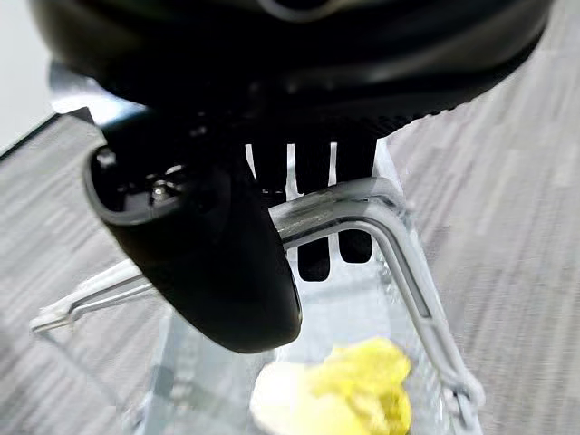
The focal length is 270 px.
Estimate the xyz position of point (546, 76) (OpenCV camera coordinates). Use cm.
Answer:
(90.6, -53.0, 94.2)

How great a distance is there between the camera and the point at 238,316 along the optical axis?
7.5 cm

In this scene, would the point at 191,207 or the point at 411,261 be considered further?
the point at 411,261

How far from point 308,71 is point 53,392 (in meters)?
1.122

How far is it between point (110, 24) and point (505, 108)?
121.0cm

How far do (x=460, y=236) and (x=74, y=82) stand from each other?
80.8cm

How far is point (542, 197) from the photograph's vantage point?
2.266 feet

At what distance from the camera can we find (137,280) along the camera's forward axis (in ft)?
0.471

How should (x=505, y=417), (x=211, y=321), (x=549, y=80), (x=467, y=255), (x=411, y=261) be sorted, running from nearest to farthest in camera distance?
1. (x=211, y=321)
2. (x=411, y=261)
3. (x=505, y=417)
4. (x=467, y=255)
5. (x=549, y=80)

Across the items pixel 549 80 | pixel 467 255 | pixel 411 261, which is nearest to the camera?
pixel 411 261

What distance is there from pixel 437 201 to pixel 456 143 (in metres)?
0.254

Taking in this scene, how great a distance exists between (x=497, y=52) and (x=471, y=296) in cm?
69.6

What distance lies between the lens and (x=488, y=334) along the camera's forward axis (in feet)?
1.821

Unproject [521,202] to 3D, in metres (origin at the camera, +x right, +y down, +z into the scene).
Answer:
(0.598, -0.063, 0.701)

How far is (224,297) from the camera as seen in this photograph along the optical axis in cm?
7.0

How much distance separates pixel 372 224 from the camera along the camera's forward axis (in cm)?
8.9

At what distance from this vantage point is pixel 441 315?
106mm

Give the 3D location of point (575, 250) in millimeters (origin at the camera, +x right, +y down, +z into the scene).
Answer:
(634, 52, 595)

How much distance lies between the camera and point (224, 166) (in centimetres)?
5.9

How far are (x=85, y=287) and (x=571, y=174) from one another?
1029mm

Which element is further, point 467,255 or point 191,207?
point 467,255

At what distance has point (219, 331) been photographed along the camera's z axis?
7.9 centimetres

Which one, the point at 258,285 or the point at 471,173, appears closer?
the point at 258,285
